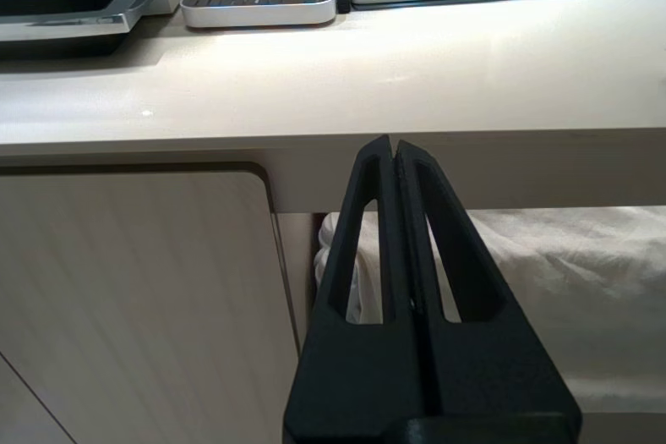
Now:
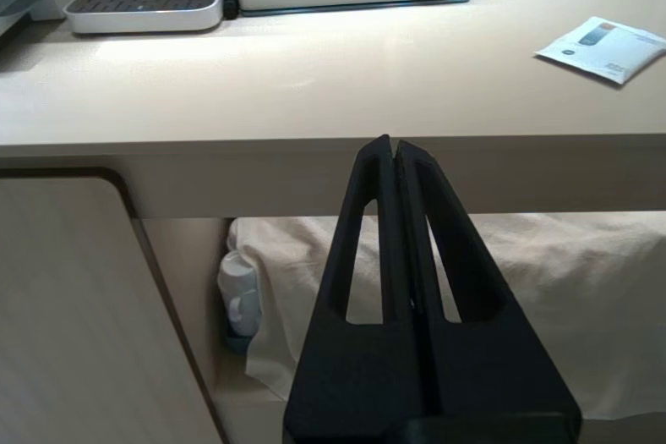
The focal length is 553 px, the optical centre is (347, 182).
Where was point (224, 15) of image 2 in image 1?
[338, 9]
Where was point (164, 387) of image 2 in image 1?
[267, 383]
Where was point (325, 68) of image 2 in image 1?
[459, 61]
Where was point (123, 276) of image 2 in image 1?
[252, 271]
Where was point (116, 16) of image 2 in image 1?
[234, 10]
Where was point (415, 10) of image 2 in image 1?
[529, 3]
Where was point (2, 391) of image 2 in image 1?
[103, 387]
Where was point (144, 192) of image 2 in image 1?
[288, 186]
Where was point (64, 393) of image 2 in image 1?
[165, 389]
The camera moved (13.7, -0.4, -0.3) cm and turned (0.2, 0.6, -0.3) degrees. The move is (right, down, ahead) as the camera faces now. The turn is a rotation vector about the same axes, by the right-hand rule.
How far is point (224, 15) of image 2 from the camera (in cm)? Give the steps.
Match in image 1: (338, 9)
Lens distortion: small
Corrected for the turn = (338, 9) rotated by (-0.2, -0.6, 0.3) degrees = (333, 11)
Parallax in x = 333 - 224 = 109 px
Pixels from centre = 333 - 347 = -14 px
Depth = (focal length × move right - pixels from centre × move ahead) / parallax = (553 × 13.7 - (-14) × (-0.3)) / 109 = (7576.1 - 4.2) / 109 = 7571.9 / 109 = 69.5 cm
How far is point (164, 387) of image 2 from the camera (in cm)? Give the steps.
Match in image 1: (267, 383)
Lens distortion: small
Corrected for the turn = (267, 383) rotated by (-0.2, -0.6, 0.3) degrees = (260, 385)
Parallax in x = 260 - 164 = 96 px
Pixels from centre = 260 - 347 = -87 px
Depth = (focal length × move right - pixels from centre × move ahead) / parallax = (553 × 13.7 - (-87) × (-0.3)) / 96 = (7576.1 - 26.1) / 96 = 7550 / 96 = 78.6 cm
